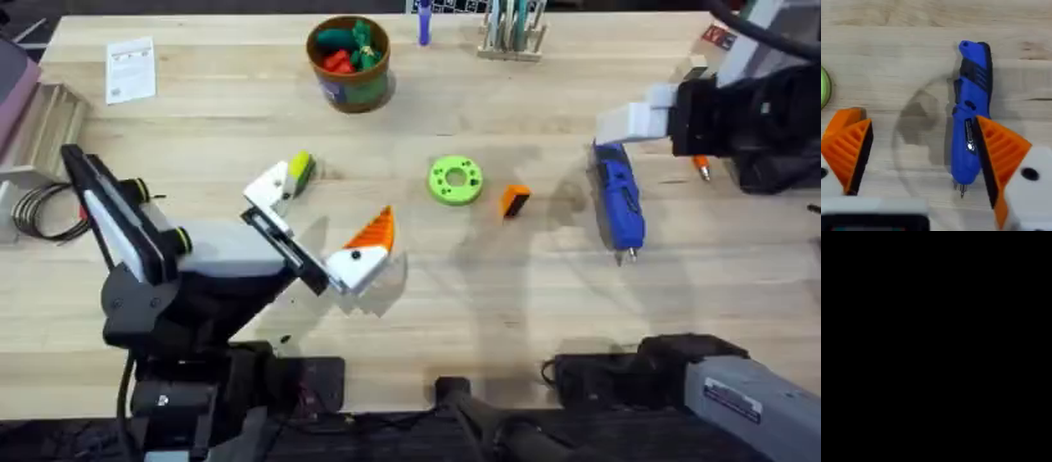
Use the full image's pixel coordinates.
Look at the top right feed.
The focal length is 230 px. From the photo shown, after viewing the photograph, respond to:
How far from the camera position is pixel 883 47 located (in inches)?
14.29

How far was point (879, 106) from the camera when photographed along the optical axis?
0.370 m

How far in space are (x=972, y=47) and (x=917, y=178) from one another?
21.7 cm

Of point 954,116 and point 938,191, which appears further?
point 938,191

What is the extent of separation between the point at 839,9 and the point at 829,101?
0.148m

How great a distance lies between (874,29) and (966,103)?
18.5 cm

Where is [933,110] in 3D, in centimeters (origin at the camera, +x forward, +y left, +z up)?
(37.1, 0.5, 0.8)

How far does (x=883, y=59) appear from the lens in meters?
0.364

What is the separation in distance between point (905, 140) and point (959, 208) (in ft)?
0.464

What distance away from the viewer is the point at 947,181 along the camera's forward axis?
0.380 meters

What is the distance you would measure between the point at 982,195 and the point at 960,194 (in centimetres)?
3.4

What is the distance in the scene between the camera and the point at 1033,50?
366mm

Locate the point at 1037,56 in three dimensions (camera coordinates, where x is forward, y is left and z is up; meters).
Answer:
(0.366, -0.152, 0.090)

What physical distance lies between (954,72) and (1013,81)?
91mm

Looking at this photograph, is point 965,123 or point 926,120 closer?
point 965,123

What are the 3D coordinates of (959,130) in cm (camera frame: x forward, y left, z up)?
(33.5, -3.1, -2.0)

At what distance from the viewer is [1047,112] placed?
373 millimetres

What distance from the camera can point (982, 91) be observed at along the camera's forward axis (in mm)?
332

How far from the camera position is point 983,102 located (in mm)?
333

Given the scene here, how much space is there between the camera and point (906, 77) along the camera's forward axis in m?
0.367
